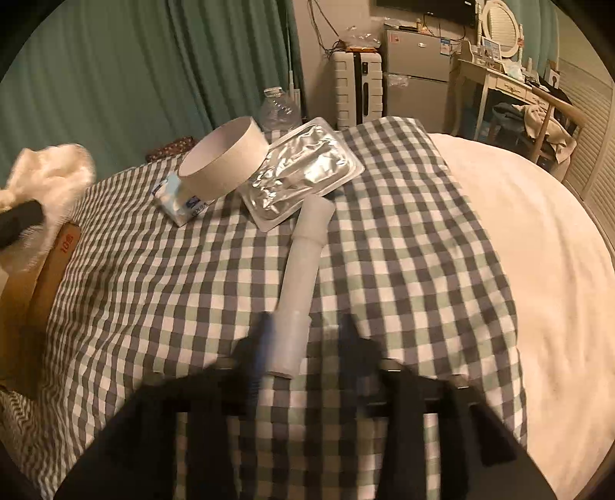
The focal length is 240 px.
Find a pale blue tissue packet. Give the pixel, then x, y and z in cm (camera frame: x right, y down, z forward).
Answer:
[179, 198], at (-11.3, -5.3, 18.5)

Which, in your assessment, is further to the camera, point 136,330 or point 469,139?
point 469,139

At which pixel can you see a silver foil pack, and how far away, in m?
(304,173), 0.166 m

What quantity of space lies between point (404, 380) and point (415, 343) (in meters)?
0.04

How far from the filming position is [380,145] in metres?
0.20

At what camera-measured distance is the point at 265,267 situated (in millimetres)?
151

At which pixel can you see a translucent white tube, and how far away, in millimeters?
(304,269), 140 millimeters

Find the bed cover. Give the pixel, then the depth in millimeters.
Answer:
(384,239), 152 millimeters

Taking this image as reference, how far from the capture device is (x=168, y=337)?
0.13 m

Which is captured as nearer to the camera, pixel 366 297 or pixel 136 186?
pixel 366 297

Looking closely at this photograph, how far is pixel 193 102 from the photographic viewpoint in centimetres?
138.5

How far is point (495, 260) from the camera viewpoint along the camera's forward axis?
0.394 ft

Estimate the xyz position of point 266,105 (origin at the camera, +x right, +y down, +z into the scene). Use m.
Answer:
(-0.214, -0.809, 1.057)

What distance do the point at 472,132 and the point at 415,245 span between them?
63.62 inches

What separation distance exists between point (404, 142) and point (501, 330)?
0.19 m

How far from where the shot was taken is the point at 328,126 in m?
0.16

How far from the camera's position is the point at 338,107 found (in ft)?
3.64

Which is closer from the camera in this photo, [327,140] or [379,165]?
[327,140]

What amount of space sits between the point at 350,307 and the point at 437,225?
88 mm

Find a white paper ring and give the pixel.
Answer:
(225, 162)

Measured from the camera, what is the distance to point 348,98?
1.06 m

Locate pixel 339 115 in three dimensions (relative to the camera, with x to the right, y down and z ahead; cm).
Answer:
(18.0, -79.9, 115.2)
